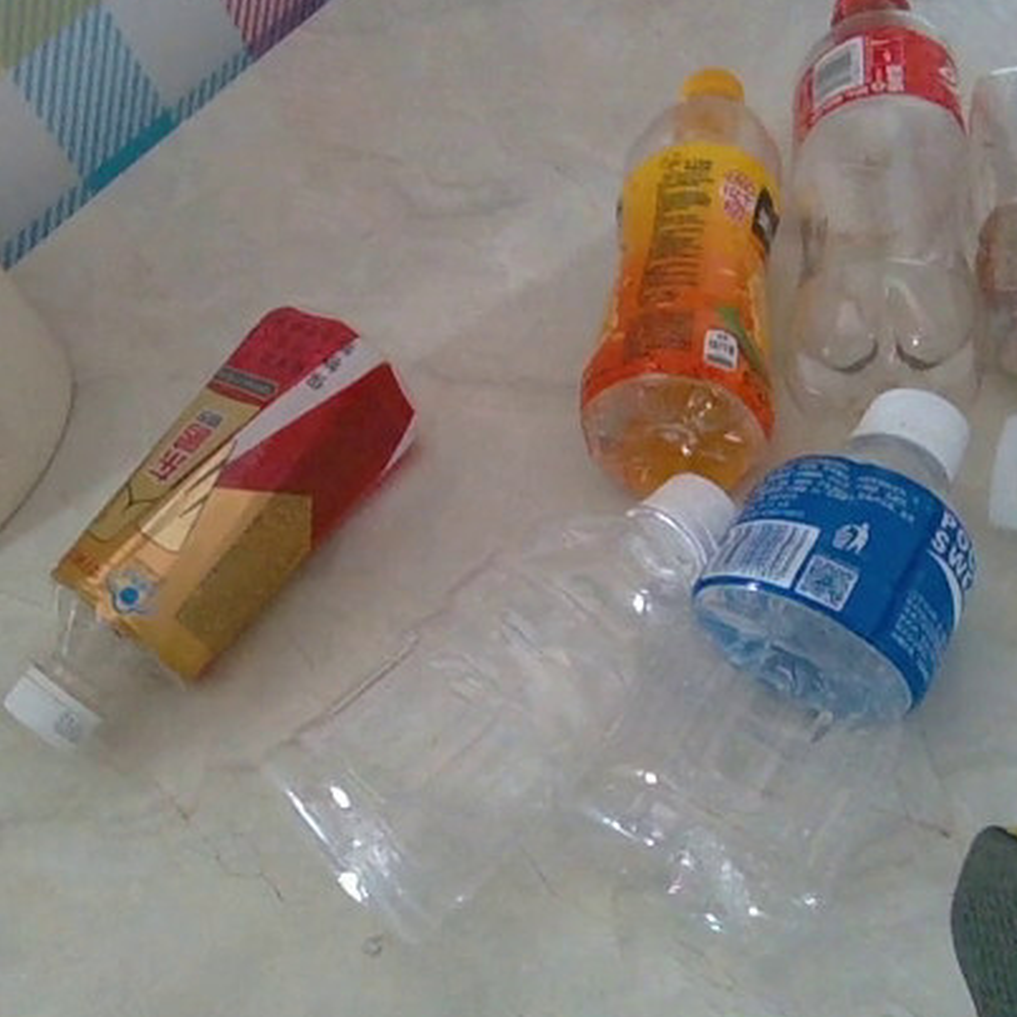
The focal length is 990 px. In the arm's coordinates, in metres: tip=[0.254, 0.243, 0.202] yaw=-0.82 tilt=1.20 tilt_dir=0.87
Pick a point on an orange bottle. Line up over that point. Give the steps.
Orange bottle: pixel (677, 309)
Going straight down, the gripper lands: below the image
Error right in the image ≈ 0.036 m
Error up in the image ≈ 0.228 m
Image right, in the arm's axes = (cos(yaw), sin(yaw)) = (cos(-0.82), sin(-0.82)) = (0.682, -0.731)
Image up, in the arm's axes = (-sin(yaw), cos(yaw)) = (0.731, 0.682)
Move = error right × image right + error up × image up = 0.036 × (0.682, -0.731) + 0.228 × (0.731, 0.682) = (0.191, 0.129) m
Target = tip + move = (0.254, 0.243) + (0.191, 0.129) = (0.445, 0.372) m
Length of the move = √(0.191² + 0.129²) = 0.230 m
Lined up already (within 0.02 m)? 0.230 ≥ 0.02, so no
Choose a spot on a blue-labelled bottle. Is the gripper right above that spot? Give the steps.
Blue-labelled bottle: pixel (841, 574)
Going straight down, the gripper lands: below the image
Error right in the image ≈ 0.059 m
Error up in the image ≈ 0.115 m
Image right, in the arm's axes = (cos(yaw), sin(yaw)) = (cos(-0.82), sin(-0.82)) = (0.682, -0.731)
Image up, in the arm's axes = (-sin(yaw), cos(yaw)) = (0.731, 0.682)
Move = error right × image right + error up × image up = 0.059 × (0.682, -0.731) + 0.115 × (0.731, 0.682) = (0.124, 0.035) m
Target = tip + move = (0.254, 0.243) + (0.124, 0.035) = (0.378, 0.278) m
Length of the move = √(0.124² + 0.035²) = 0.129 m
Lined up (within 0.02 m)? 0.129 ≥ 0.02, so no
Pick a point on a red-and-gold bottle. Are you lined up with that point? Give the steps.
Red-and-gold bottle: pixel (235, 523)
Going straight down, the gripper lands: below the image
Error right in the image ≈ -0.126 m
Error up in the image ≈ 0.192 m
Image right, in the arm's axes = (cos(yaw), sin(yaw)) = (cos(-0.82), sin(-0.82)) = (0.682, -0.731)
Image up, in the arm's axes = (-sin(yaw), cos(yaw)) = (0.731, 0.682)
Move = error right × image right + error up × image up = -0.126 × (0.682, -0.731) + 0.192 × (0.731, 0.682) = (0.054, 0.223) m
Target = tip + move = (0.254, 0.243) + (0.054, 0.223) = (0.308, 0.466) m
Length of the move = √(0.054² + 0.223²) = 0.229 m
Lined up (within 0.02 m)? 0.229 ≥ 0.02, so no
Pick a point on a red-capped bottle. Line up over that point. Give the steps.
Red-capped bottle: pixel (879, 182)
Going straight down, the gripper lands: below the image
Error right in the image ≈ 0.113 m
Error up in the image ≈ 0.276 m
Image right, in the arm's axes = (cos(yaw), sin(yaw)) = (cos(-0.82), sin(-0.82)) = (0.682, -0.731)
Image up, in the arm's axes = (-sin(yaw), cos(yaw)) = (0.731, 0.682)
Move = error right × image right + error up × image up = 0.113 × (0.682, -0.731) + 0.276 × (0.731, 0.682) = (0.279, 0.106) m
Target = tip + move = (0.254, 0.243) + (0.279, 0.106) = (0.533, 0.349) m
Length of the move = √(0.279² + 0.106²) = 0.298 m
Lined up already (within 0.02 m)? 0.298 ≥ 0.02, so no
